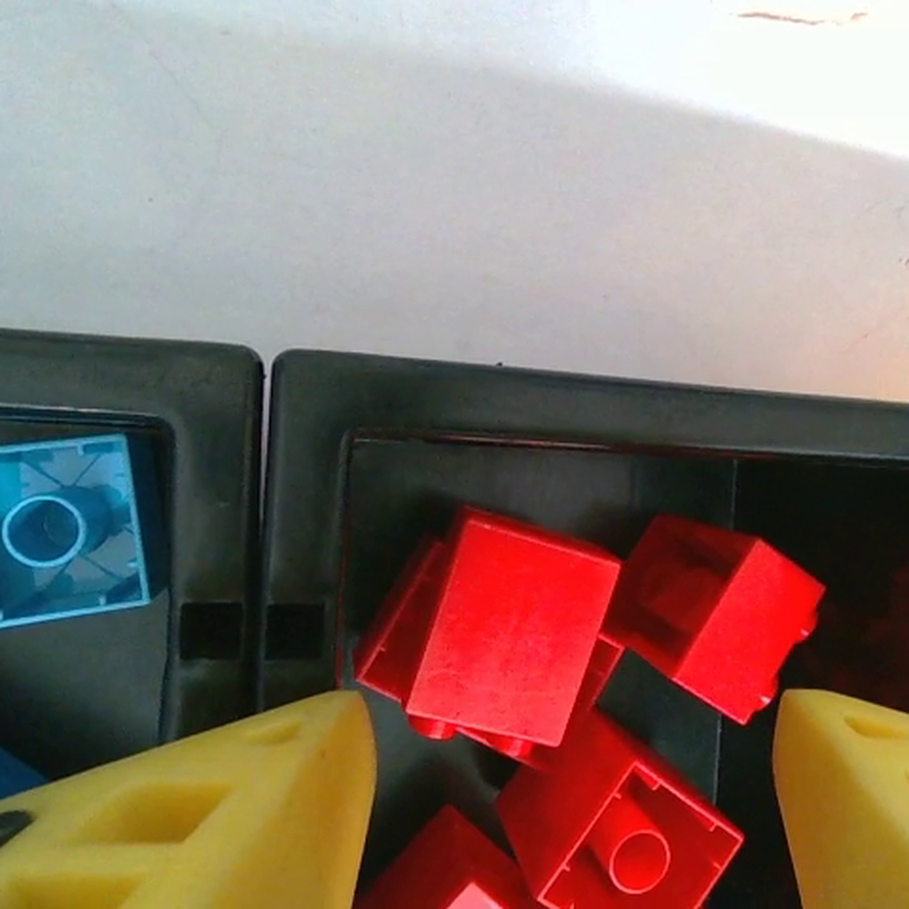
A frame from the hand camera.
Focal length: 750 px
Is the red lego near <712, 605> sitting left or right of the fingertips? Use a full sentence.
From the hand's current position, the red lego near <712, 605> is to the right.

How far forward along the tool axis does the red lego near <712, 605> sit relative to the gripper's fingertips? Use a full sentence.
The forward offset of the red lego near <712, 605> from the gripper's fingertips along the approach axis is 4.7 centimetres.

